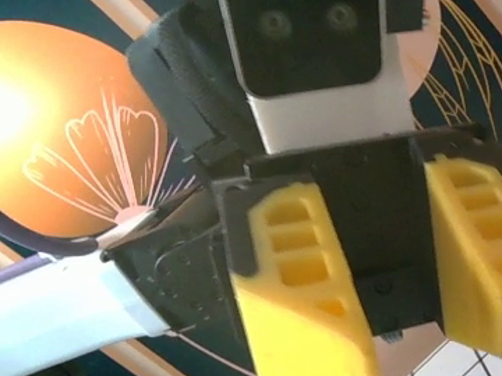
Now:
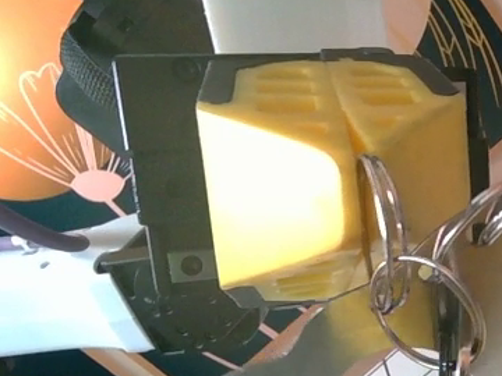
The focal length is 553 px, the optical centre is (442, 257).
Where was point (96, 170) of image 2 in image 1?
[137, 206]
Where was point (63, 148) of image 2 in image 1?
[106, 187]
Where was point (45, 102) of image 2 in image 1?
[88, 147]
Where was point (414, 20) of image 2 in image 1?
[427, 47]
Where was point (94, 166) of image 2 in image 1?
[134, 202]
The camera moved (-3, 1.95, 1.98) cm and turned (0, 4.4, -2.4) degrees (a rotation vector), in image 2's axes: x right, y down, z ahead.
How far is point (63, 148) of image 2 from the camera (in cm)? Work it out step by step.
Same point in image 1: (106, 187)
Lens distortion: too large to triangulate
Estimated depth ≈ 64.9 cm
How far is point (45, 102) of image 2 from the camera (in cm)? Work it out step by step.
Same point in image 1: (88, 147)
Lens distortion: too large to triangulate
Estimated depth ≈ 63.1 cm
